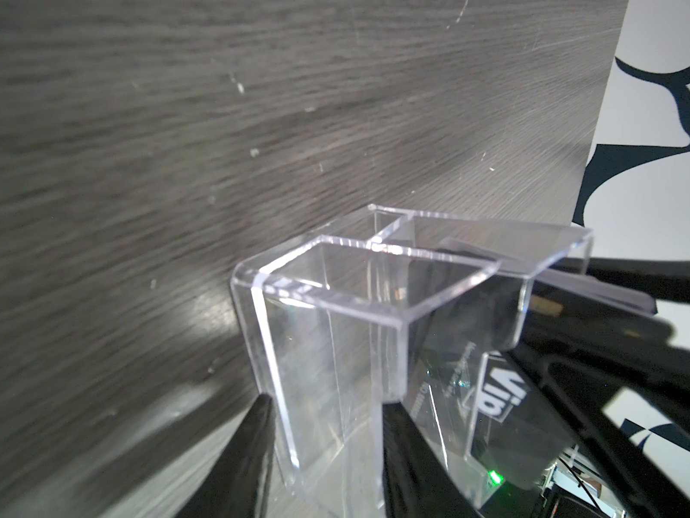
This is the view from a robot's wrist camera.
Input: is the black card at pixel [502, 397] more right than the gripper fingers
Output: yes
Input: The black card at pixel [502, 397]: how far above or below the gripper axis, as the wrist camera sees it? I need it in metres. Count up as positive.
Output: +0.005
